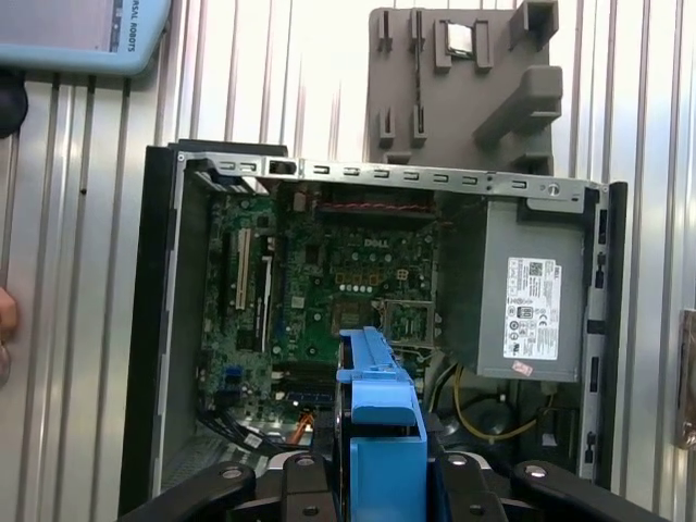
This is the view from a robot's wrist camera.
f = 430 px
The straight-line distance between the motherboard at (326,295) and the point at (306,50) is 28.3 cm.
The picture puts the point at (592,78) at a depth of 50.2 cm.
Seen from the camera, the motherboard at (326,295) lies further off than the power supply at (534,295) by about 13.7 cm.
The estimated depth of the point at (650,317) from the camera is 49.5 cm.
